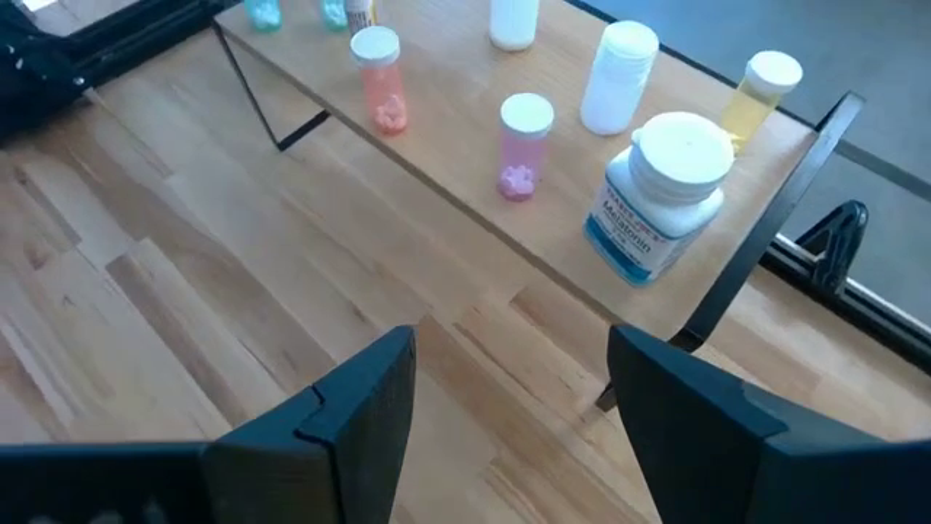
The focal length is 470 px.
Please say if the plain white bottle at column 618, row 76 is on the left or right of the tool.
Right
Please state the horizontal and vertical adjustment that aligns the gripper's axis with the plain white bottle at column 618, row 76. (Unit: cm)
Right 7.1 cm, then up 6.1 cm
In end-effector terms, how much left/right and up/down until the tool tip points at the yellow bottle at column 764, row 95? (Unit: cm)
Right 14.7 cm, then up 5.2 cm
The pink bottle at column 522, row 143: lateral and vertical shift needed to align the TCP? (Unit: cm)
Right 1.3 cm, then up 2.9 cm
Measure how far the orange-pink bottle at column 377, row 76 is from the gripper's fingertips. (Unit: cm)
Approximately 20.9 cm
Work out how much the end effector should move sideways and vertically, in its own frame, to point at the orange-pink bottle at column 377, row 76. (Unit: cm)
Left 6.6 cm, then up 6.1 cm
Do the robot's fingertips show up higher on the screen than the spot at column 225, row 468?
Yes
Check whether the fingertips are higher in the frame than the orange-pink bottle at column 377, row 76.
No
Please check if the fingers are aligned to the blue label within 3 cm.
No
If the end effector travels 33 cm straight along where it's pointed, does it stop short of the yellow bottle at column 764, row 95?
No
